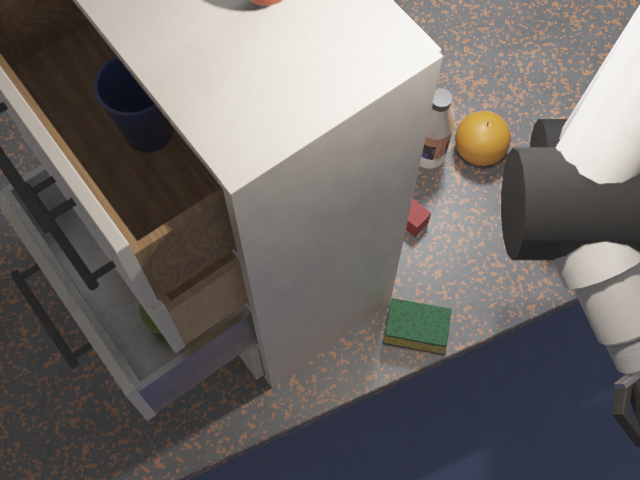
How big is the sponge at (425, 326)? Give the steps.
Real size ≈ 8.5 cm
Endpoints: (387, 320), (448, 331)
Size in the image = sqrt((448 - 387)^2 + (331 - 320)^2) = 62 px
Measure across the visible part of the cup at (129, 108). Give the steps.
Real size ≈ 9.5 cm
Endpoints: (99, 70), (161, 148)
Size in the image = sqrt((161 - 99)^2 + (148 - 70)^2) = 100 px
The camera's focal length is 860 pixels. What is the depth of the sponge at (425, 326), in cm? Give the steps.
Depth = focal length * real size / size in the image = 860 * 8.5 / 62 = 117.9 cm
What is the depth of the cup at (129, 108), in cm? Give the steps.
Depth = focal length * real size / size in the image = 860 * 9.5 / 100 = 81.7 cm
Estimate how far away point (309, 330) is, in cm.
108.5
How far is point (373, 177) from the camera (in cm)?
81.5
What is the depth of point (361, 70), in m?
0.698
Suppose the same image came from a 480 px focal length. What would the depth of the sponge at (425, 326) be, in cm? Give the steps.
Depth = focal length * real size / size in the image = 480 * 8.5 / 62 = 65.8 cm
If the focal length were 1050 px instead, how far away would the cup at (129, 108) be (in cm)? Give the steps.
Depth = focal length * real size / size in the image = 1050 * 9.5 / 100 = 99.8 cm
